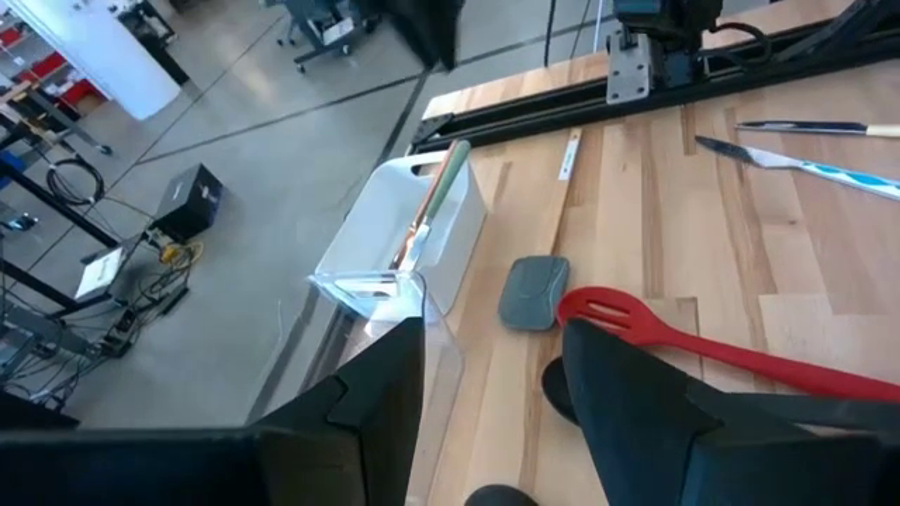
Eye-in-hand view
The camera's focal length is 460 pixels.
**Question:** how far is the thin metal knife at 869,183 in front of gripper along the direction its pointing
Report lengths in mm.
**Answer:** Roughly 277 millimeters.

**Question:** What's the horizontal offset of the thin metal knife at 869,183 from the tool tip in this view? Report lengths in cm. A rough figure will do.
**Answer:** Roughly 33 centimeters right for the thin metal knife at 869,183.

